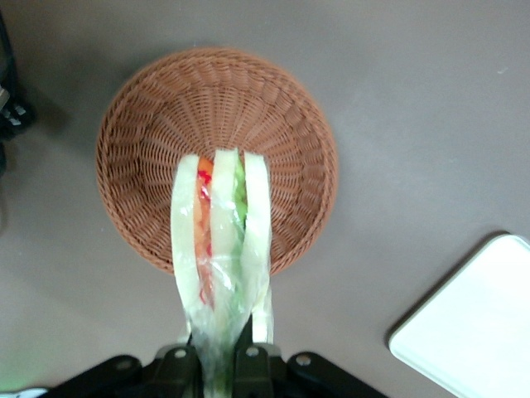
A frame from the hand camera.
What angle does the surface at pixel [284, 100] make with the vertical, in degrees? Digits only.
28
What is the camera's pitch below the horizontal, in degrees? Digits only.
73
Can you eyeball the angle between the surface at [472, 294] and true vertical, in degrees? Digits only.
87
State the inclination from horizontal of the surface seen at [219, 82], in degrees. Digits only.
57
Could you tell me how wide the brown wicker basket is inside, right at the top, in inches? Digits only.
10.5
